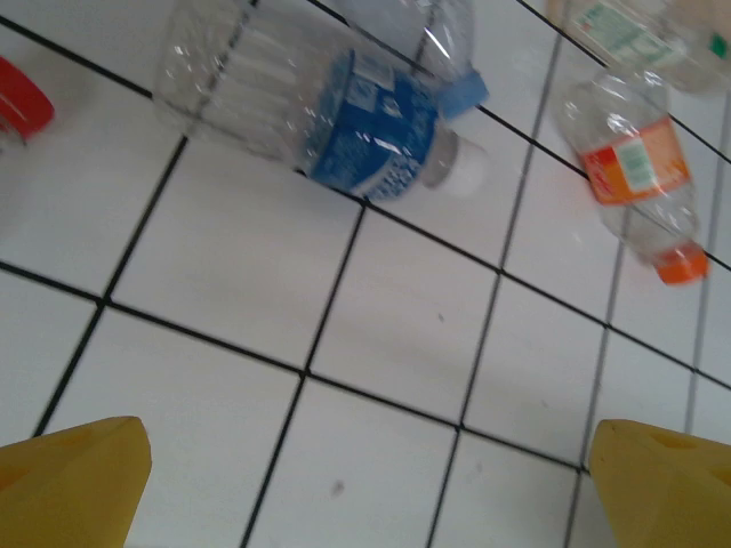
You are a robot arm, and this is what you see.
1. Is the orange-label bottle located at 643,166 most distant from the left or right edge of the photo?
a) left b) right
a
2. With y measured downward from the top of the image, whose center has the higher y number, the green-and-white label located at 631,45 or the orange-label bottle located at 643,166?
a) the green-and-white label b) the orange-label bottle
b
